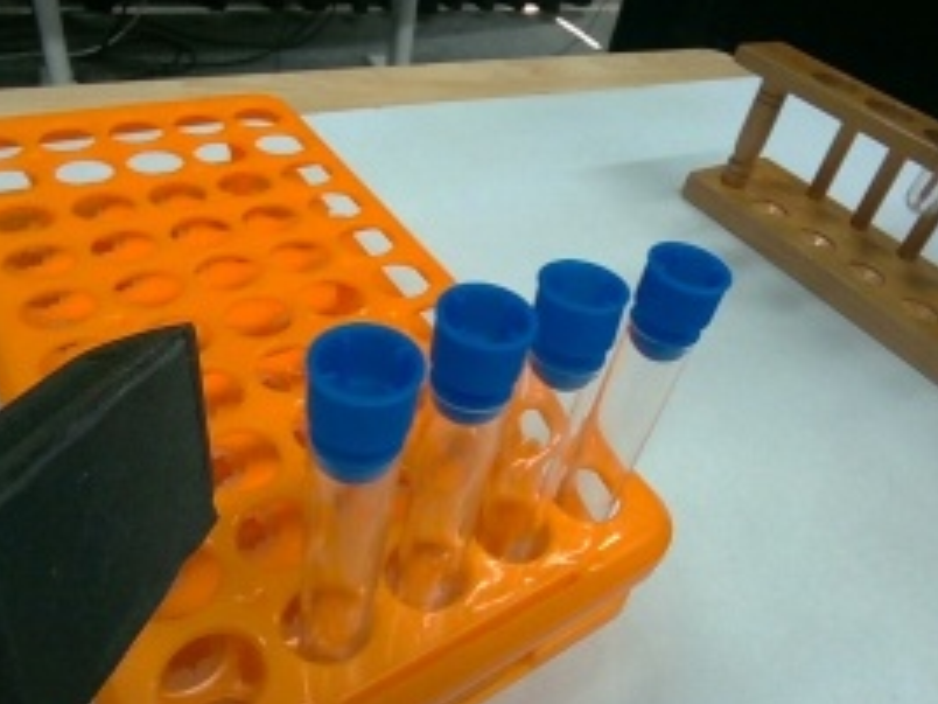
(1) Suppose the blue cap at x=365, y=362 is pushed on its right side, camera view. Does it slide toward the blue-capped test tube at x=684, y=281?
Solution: no
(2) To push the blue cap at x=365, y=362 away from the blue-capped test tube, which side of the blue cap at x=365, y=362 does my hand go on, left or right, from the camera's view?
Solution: right
